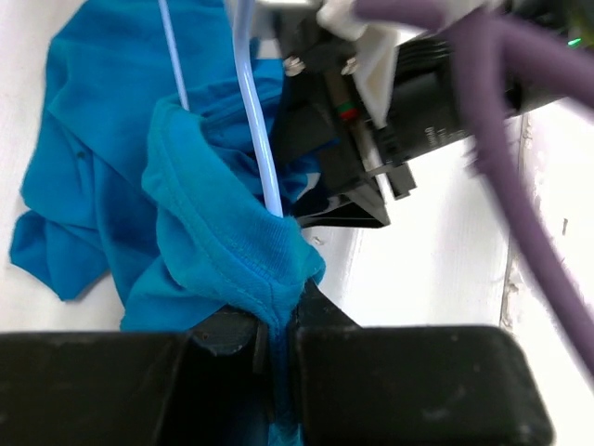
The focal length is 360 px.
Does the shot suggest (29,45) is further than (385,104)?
Yes

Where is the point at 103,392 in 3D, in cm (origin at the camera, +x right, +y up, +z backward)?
(-1.7, -1.4, -3.0)

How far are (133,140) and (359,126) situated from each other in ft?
0.544

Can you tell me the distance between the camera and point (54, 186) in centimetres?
24.3

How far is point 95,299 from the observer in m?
0.270

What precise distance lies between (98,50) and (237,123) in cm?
12.1

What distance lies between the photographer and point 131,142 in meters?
0.244

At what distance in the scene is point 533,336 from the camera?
331mm

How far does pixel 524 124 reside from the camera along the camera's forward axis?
0.362 metres

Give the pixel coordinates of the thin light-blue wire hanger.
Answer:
[257, 121]

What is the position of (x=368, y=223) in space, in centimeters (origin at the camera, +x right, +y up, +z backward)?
(4.5, 0.3, -24.2)

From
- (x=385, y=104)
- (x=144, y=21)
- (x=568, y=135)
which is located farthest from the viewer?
(x=568, y=135)

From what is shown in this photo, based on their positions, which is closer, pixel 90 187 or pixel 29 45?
pixel 90 187

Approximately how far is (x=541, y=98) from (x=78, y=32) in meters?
0.294

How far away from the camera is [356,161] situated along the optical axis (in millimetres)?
155

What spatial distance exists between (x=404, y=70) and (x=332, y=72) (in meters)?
0.038

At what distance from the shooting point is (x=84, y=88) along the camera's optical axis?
25.1 centimetres

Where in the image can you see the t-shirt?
(232, 242)

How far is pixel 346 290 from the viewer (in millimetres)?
307
